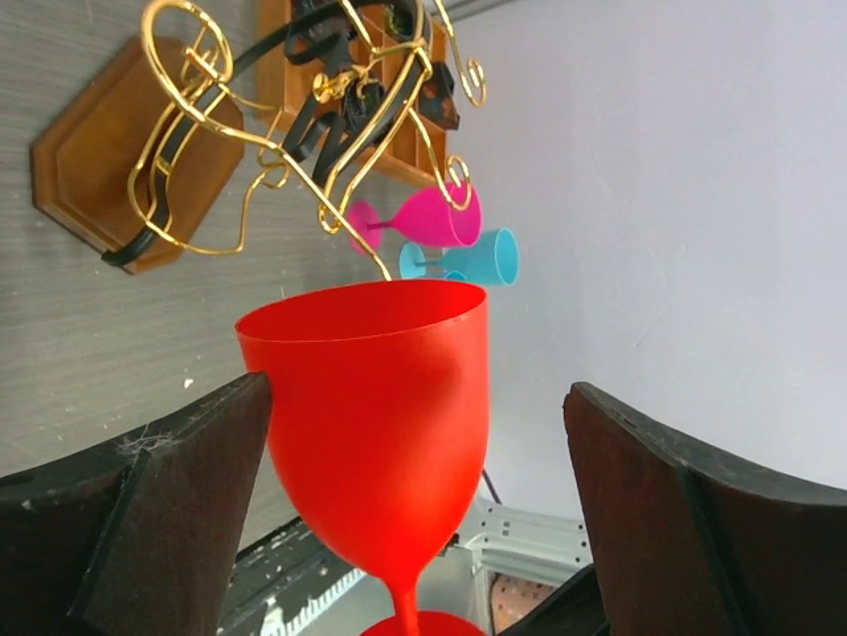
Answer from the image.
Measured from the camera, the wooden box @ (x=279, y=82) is 556 millimetres away.
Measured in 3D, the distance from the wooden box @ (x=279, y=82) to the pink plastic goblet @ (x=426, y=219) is 223 millimetres.
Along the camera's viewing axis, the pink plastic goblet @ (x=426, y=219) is 639 millimetres out.
